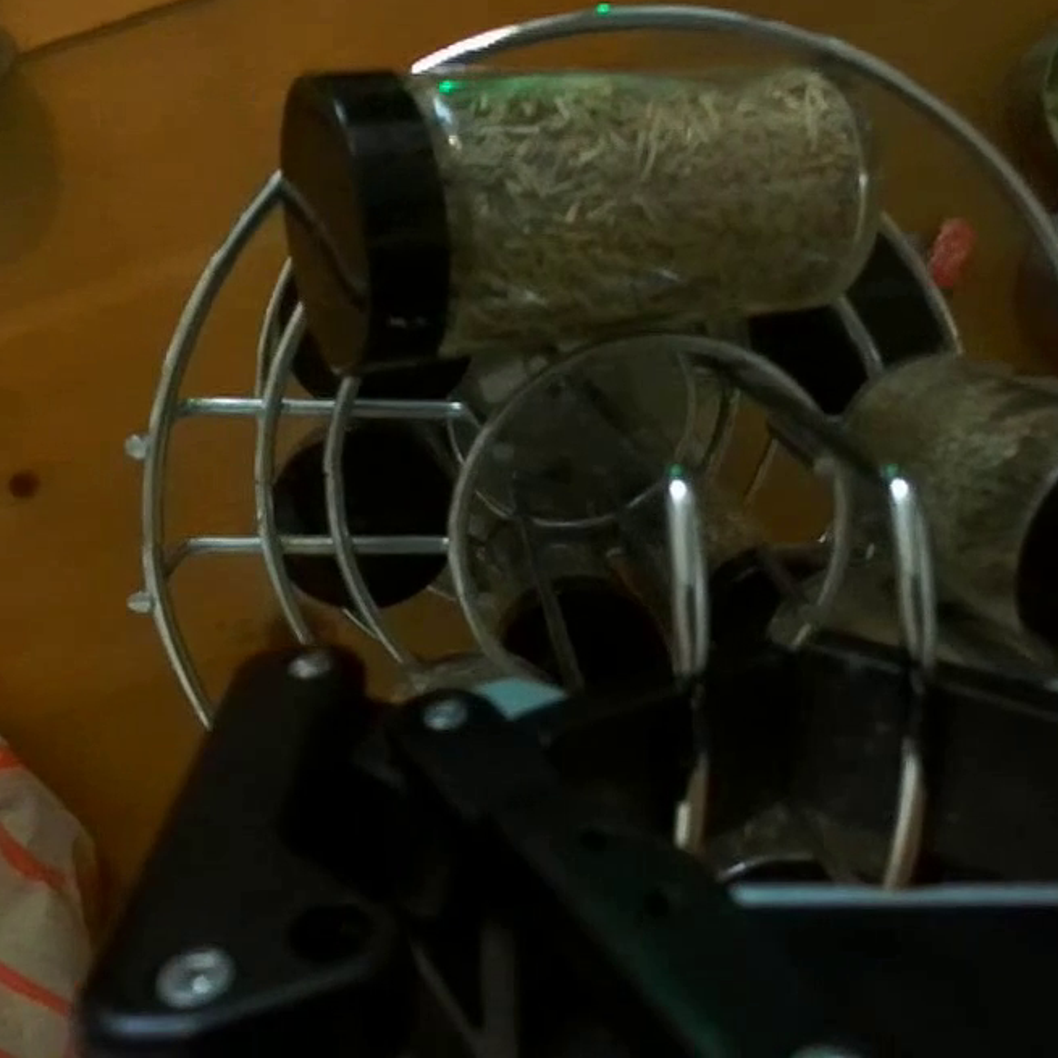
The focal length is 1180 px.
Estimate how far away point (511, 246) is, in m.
0.178
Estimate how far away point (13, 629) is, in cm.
42.1
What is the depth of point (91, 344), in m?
0.402
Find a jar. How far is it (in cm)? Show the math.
Location: (529, 207)
Endpoints: (568, 71), (592, 337)
Size in the image = sqrt((592 - 568)^2 + (337 - 71)^2) = 267 px
True size: about 4.2 cm
Depth = focal length * true size / size in the image = 1180 * 4.2 / 267 = 18.6 cm
